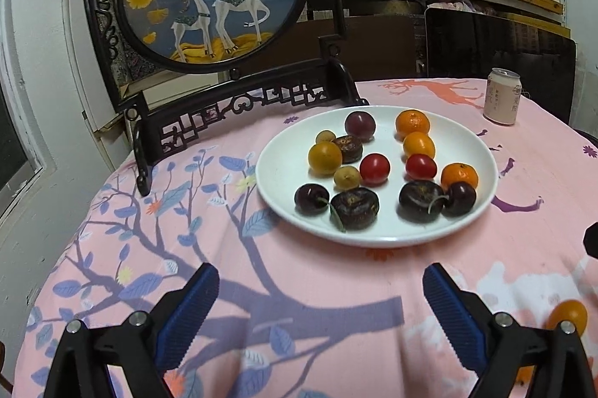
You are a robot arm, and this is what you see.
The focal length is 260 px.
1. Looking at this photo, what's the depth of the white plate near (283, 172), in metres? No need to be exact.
~0.29 m
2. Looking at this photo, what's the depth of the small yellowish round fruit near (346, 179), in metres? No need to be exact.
~0.25 m
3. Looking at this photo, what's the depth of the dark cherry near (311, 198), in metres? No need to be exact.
~0.22 m
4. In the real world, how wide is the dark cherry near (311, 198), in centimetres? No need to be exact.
~3 cm
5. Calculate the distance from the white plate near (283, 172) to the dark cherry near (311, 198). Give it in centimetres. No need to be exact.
~8 cm
